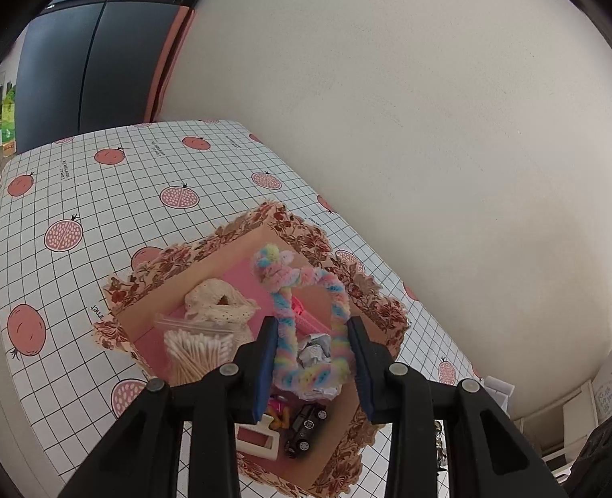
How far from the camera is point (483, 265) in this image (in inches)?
18.43

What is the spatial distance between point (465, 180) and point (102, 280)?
66.9 centimetres

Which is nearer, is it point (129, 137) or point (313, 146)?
point (129, 137)

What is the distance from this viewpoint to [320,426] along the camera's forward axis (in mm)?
218

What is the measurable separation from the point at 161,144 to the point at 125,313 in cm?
43.7

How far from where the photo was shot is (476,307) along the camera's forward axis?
50.0 cm

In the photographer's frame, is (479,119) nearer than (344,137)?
Yes

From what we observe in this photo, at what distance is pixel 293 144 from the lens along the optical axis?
0.68 meters

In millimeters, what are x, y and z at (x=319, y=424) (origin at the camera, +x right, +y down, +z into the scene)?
(13, 190, 219)

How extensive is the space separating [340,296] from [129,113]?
60.82 inches

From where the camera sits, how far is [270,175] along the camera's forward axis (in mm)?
563

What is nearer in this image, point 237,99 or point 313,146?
point 313,146

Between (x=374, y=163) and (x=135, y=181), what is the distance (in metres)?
0.52

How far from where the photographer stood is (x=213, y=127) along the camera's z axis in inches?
23.73

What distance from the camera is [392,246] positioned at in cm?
59.9

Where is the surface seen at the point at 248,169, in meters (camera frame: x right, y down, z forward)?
(-0.132, -0.184, 0.540)

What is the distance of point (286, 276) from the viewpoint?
130mm

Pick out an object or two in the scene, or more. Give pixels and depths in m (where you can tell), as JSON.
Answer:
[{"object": "crumpled paper ball", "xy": [317, 352], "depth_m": 0.237}, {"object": "cream lace cloth", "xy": [218, 301]}, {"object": "checked tablecloth", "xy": [90, 193]}, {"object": "pink-and-white case", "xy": [256, 438], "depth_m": 0.193}, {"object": "box", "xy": [351, 438], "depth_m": 0.170}, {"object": "black toy car", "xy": [305, 428], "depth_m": 0.210}]
